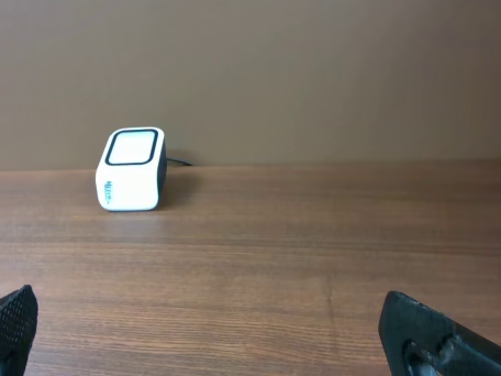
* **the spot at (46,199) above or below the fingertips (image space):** Above.
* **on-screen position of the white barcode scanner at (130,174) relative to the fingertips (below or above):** Above.
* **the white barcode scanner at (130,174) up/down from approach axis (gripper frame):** Down: 13.1 centimetres.
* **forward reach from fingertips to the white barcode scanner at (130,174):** 37.9 centimetres.
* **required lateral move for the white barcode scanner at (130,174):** Left.
